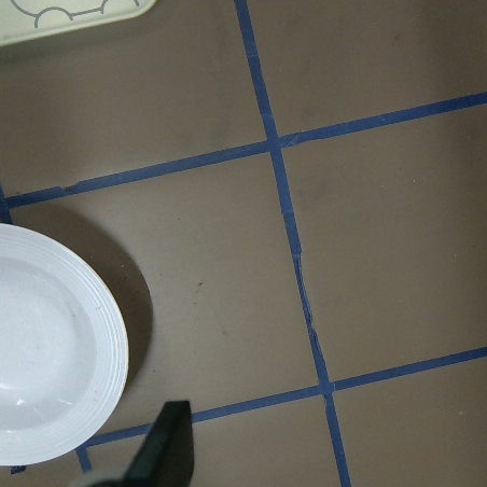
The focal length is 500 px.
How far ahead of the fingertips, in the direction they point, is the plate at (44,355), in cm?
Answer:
Roughly 29 cm.
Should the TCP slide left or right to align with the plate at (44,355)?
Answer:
Left.
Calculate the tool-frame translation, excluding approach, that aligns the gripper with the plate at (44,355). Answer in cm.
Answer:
25 cm to the left; 9 cm down.
